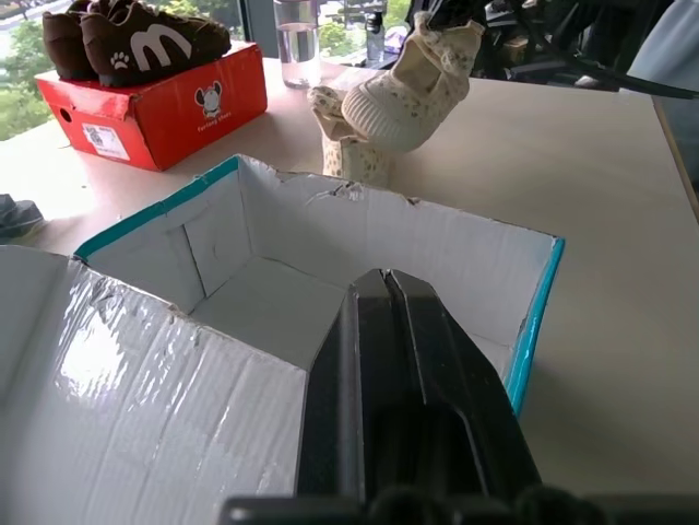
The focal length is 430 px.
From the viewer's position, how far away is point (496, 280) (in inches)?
9.37

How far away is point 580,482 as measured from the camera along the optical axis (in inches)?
8.09

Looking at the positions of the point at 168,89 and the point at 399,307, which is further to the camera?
the point at 168,89

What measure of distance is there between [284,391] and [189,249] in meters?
0.152

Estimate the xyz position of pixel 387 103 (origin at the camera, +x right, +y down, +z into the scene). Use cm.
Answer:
(3.1, -13.5, 35.5)

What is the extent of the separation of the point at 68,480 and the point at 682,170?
1.798 ft

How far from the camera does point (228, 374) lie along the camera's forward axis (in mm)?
158

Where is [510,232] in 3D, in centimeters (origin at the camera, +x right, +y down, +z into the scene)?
(8.2, -1.7, 21.8)

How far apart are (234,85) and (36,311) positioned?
0.395 meters

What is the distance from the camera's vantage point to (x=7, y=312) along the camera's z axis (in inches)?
7.31

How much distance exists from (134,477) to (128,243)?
0.126 meters

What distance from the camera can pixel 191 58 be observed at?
455mm

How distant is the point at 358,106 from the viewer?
35.9cm

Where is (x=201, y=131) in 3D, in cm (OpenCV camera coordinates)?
(-16.9, -15.3, 48.6)

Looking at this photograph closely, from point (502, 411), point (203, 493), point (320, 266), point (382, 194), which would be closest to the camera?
point (502, 411)

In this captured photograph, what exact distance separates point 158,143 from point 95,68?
0.091 metres

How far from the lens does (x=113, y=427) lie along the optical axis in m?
0.162

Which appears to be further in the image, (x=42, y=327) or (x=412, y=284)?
(x=42, y=327)

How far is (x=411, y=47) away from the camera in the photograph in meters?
0.349

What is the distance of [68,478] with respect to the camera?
161 mm

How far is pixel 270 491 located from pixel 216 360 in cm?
5.2

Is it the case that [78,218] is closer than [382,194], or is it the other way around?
[382,194]

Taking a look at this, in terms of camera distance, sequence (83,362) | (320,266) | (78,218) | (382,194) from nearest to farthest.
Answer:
(83,362)
(382,194)
(320,266)
(78,218)
